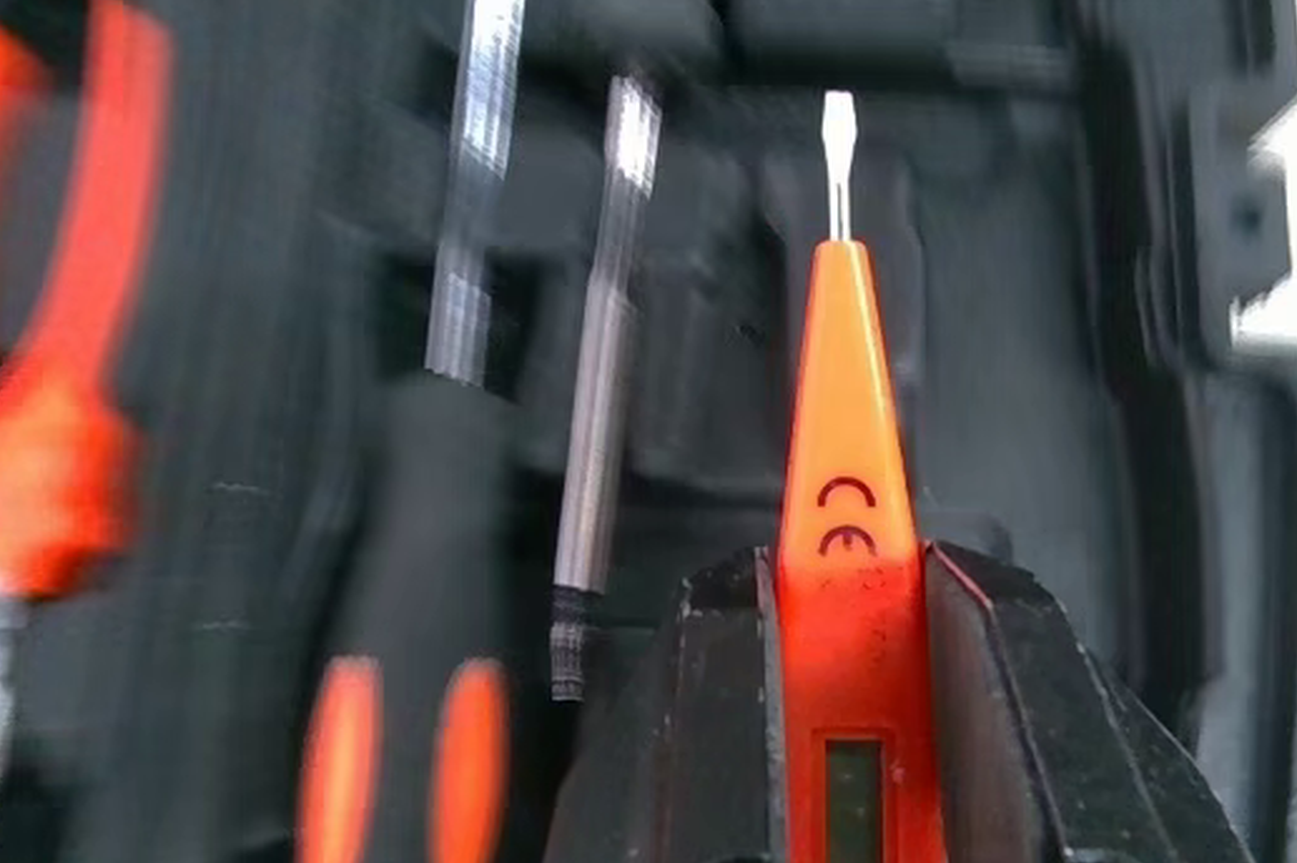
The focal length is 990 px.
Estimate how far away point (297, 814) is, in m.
0.127
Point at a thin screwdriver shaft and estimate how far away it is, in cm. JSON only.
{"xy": [633, 111], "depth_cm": 15.4}
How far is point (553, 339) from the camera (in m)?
0.146
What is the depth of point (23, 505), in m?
0.129
